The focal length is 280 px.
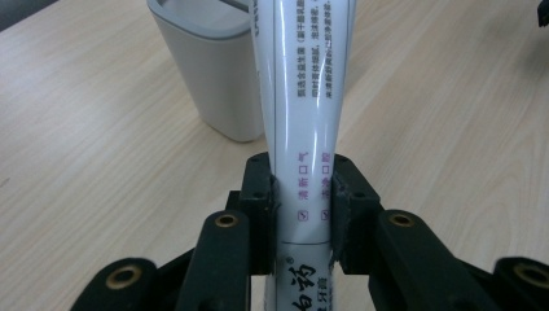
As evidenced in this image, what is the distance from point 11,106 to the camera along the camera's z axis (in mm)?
277

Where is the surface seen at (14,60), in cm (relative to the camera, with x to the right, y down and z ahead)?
(-29.0, -10.6, 31.2)

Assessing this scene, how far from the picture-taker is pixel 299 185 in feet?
0.248

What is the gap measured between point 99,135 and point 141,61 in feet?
0.323

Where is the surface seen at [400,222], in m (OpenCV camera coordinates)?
(0.029, 0.015, 0.064)

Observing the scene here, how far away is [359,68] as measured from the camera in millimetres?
289

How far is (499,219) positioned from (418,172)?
0.063 m

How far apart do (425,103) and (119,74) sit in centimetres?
30.9

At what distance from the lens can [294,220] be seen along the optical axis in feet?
0.248

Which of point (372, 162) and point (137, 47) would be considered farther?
point (137, 47)

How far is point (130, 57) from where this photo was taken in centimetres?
30.8

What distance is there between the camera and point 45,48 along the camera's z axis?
32.1cm

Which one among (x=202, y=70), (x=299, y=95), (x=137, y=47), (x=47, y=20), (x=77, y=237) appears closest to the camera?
(x=299, y=95)

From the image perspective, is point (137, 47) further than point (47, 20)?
No

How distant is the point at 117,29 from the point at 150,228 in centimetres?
25.9

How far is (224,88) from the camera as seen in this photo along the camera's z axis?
0.191m

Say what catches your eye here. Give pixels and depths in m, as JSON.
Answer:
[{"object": "tube", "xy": [304, 130], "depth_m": 0.076}, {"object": "cup", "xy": [209, 71], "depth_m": 0.179}]

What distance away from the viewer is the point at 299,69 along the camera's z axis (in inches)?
2.96
